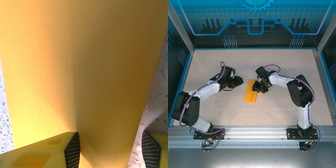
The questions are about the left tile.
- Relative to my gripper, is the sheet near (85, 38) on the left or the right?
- Left
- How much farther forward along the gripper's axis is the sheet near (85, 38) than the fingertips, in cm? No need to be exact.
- 1 centimetre
